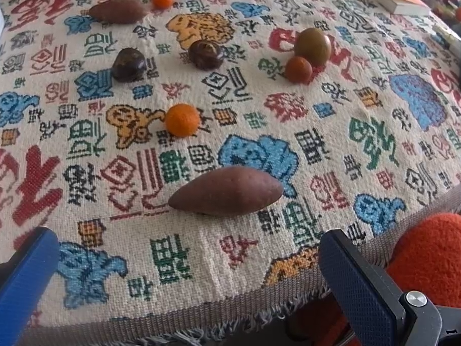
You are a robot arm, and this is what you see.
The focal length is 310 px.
Input: Would the sweet potato need a longer hook than the small reddish fruit at column 298, row 69 to pull it in to the camera?
Options: no | yes
Output: no
Input: To tow the green-brown round fruit at column 313, row 46 toward the nearer side edge of the picture, do you pull it left?
Options: no | yes
Output: no
Input: Which way does the green-brown round fruit at column 313, row 46 slide in the picture if it's pulled away from the sweet potato, right or left?
Options: right | left
Output: right
Input: If a tracker's offset is estimated x minus true x (rightward positive), and it put the estimate on the sweet potato when the truth was the small reddish fruit at column 298, row 69, is the offset negative or positive?
Options: positive | negative
Output: negative
Input: In a coordinate system for this image where y increases upward, would the sweet potato get a lower y value than the small reddish fruit at column 298, row 69?
Options: no | yes
Output: yes
